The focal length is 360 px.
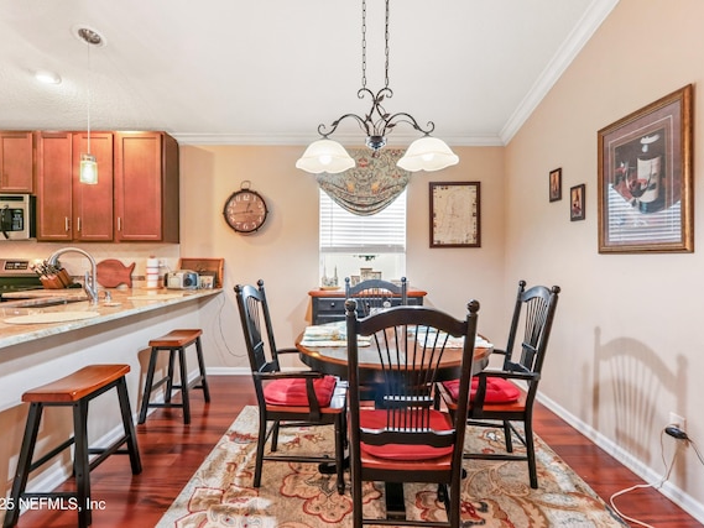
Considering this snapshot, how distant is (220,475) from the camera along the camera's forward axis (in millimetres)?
2048

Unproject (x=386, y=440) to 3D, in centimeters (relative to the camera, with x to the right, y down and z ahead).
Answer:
(13, 67, 136)

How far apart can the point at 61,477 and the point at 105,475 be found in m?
0.21

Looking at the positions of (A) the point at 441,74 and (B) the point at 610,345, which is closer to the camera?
(B) the point at 610,345

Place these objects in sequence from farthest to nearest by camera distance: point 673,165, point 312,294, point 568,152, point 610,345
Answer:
1. point 312,294
2. point 568,152
3. point 610,345
4. point 673,165

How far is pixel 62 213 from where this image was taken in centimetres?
365

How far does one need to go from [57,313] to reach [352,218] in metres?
2.60

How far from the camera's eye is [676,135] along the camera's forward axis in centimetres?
170

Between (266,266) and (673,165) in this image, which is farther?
(266,266)

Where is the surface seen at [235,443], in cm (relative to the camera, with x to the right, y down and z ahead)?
(-77, 120, 242)

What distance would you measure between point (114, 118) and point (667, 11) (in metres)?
4.30

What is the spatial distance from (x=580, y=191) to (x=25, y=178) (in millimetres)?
4981

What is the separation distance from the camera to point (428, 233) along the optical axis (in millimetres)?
3885

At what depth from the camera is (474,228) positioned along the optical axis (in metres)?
3.85

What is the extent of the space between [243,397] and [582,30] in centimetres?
382

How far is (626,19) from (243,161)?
3.38 metres

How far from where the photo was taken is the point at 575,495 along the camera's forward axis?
5.92ft

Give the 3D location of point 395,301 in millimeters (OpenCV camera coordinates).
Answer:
(386, 329, 3148)

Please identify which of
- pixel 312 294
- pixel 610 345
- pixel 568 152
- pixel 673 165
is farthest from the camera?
pixel 312 294

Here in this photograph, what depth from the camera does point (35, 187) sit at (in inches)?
145

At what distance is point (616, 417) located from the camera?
2149 mm

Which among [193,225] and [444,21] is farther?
[193,225]

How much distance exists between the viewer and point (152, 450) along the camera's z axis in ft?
7.68
